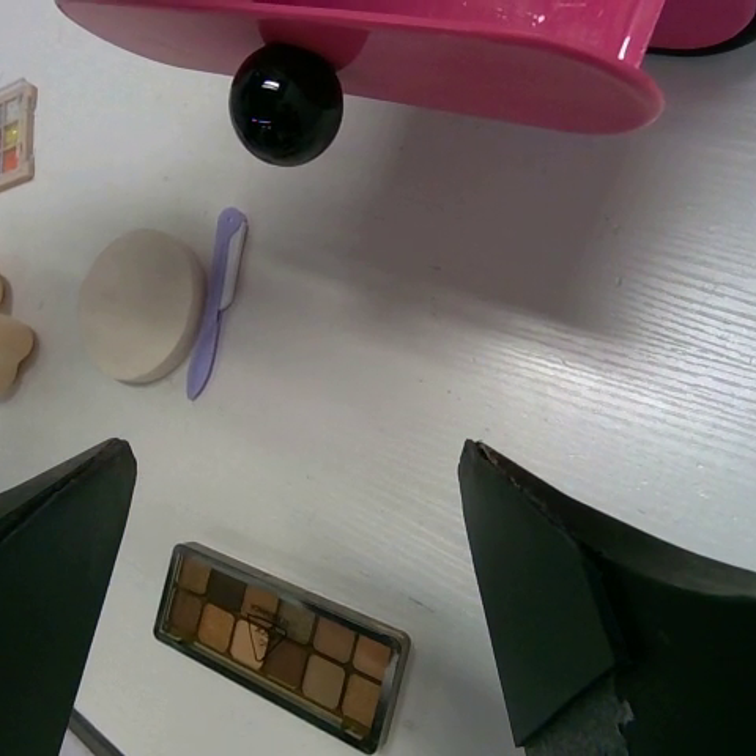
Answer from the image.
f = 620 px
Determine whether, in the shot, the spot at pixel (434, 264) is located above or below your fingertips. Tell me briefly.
The spot at pixel (434, 264) appears above the fingertips in the shot.
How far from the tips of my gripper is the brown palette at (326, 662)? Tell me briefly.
Looks like 169 mm.
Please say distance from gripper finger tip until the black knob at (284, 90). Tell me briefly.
It's 93 mm.
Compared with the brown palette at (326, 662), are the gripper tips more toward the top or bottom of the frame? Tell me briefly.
The gripper tips are nearer the top of the frame than the brown palette at (326, 662).
